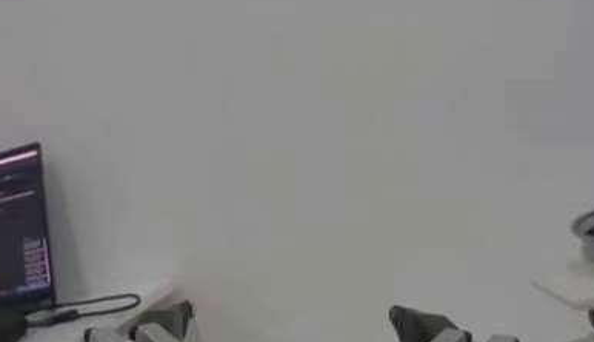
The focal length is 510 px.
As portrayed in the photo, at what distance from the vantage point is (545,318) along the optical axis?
2.221 ft

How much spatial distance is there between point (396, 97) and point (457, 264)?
243mm

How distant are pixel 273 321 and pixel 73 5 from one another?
23.29 inches

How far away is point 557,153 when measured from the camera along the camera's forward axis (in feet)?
2.217

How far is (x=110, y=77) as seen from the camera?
0.792m

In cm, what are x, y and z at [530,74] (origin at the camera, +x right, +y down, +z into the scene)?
(30.7, -12.6, 68.5)

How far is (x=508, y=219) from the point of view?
0.685 metres

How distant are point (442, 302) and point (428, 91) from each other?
0.290 metres

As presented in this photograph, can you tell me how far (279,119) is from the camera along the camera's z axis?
2.436 ft

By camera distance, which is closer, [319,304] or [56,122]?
[319,304]

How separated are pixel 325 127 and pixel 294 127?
45 mm

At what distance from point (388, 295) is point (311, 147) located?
23.4 centimetres

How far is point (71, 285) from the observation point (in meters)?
0.785

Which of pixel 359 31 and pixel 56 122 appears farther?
pixel 56 122

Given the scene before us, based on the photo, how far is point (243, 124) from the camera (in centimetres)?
75.2

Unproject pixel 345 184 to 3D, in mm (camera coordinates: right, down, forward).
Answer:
(68, 19, 723)

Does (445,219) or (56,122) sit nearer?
(445,219)

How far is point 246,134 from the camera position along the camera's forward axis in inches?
29.52

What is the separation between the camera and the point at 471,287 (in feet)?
2.271

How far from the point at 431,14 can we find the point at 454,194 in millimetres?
248

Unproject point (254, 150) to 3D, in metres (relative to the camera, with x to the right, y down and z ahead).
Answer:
(-0.063, -0.030, 0.747)
